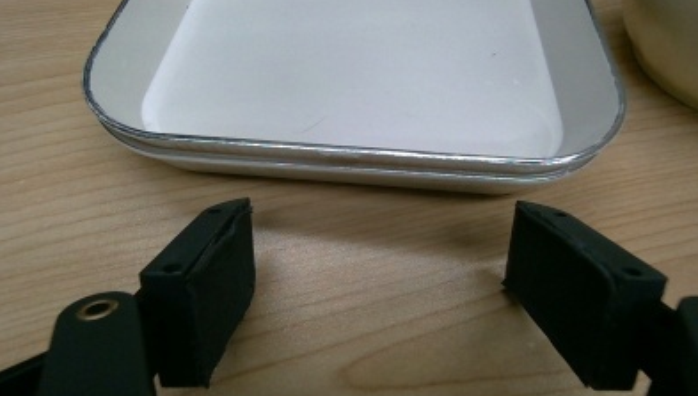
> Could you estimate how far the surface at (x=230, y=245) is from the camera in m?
0.077 metres.
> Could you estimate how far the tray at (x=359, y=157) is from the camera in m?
0.095 metres.
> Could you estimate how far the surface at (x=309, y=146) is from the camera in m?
0.095 metres.
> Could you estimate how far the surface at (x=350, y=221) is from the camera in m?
0.114 metres.
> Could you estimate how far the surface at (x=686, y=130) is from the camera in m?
0.137 metres.
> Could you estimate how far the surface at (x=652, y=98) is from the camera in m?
0.144 metres.
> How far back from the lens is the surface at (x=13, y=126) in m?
0.129 metres.
